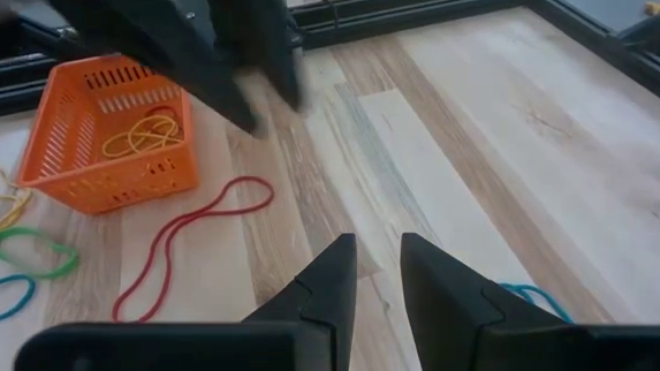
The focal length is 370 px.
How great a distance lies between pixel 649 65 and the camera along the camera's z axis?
1.141ft

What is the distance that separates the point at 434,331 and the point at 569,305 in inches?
7.90

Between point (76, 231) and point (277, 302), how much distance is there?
11.51 inches

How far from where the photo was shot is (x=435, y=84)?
0.379 metres

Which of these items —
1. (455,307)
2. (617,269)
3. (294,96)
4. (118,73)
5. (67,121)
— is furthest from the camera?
(118,73)

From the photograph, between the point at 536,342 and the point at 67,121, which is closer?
the point at 536,342

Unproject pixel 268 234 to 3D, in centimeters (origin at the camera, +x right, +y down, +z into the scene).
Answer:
(-4.5, 3.6, 27.7)

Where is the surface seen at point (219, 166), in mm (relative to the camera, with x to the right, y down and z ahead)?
(-95, -16, 326)

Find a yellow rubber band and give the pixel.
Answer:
(144, 135)

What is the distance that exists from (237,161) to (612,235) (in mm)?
294

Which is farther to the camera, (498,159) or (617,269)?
(498,159)

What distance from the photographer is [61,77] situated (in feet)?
1.093

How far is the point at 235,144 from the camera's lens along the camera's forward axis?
342mm

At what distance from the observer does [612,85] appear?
14.14 inches

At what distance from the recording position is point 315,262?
8.5cm

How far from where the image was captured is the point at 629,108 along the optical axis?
33.6 centimetres

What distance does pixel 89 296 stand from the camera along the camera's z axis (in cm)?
25.5

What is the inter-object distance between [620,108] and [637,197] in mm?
111
